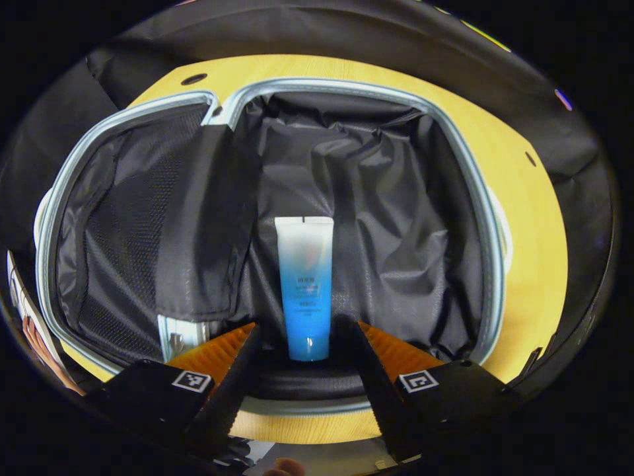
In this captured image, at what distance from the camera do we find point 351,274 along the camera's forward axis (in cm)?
17.7

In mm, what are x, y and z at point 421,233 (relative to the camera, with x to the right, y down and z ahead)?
(103, -5, 192)

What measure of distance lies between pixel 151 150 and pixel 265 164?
0.425 ft

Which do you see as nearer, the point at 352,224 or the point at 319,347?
the point at 319,347

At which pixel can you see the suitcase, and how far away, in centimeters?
[483, 218], 14.1 centimeters

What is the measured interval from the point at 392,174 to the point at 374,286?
132 millimetres

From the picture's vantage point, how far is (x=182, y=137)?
0.155m

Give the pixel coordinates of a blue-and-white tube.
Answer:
[305,284]

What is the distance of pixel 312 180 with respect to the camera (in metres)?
0.194

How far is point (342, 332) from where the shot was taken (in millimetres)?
160

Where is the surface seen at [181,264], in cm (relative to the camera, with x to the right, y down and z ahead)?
(-8.1, 1.8, 10.8)

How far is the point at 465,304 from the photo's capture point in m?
0.149

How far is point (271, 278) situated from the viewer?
16.7cm

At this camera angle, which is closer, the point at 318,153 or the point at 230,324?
the point at 230,324

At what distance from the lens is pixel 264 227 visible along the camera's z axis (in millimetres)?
177

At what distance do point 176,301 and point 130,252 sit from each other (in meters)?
0.088

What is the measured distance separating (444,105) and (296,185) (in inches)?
15.03

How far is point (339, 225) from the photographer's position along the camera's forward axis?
7.32 inches

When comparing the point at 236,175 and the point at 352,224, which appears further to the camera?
the point at 352,224
